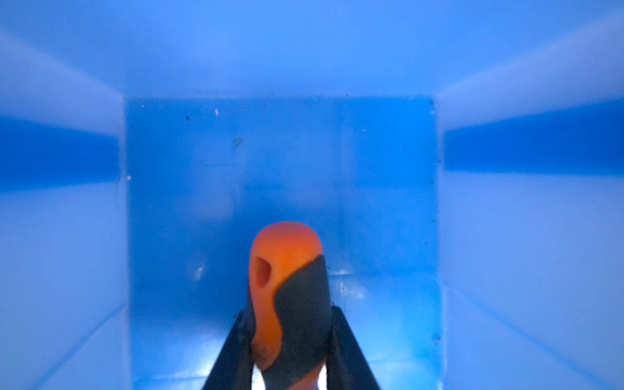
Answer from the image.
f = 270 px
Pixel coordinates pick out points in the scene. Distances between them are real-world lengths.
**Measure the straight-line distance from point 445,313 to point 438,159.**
6.1 cm

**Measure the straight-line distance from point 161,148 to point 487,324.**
13.0 cm

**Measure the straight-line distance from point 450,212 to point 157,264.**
11.5 cm

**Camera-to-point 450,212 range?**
11.3 cm

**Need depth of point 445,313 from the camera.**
12.3 cm

